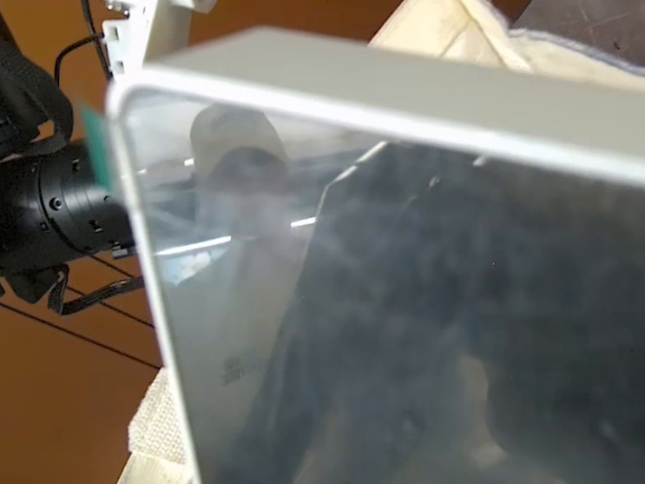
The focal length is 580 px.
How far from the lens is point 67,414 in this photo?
0.668 metres

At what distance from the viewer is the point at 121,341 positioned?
26.05 inches

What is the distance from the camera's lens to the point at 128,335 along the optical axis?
2.176 ft

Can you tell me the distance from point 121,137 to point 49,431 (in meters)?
0.684

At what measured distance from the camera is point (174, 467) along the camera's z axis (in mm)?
282

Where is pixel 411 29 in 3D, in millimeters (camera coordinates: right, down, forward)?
(46, -98, 282)

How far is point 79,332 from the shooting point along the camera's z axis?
63.9cm

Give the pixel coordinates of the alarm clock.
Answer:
(519, 388)

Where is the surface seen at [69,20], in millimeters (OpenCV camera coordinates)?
(-202, -173, 528)

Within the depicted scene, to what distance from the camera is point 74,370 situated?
651 millimetres

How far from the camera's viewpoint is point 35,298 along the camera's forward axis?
353 millimetres

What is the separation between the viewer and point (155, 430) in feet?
0.953
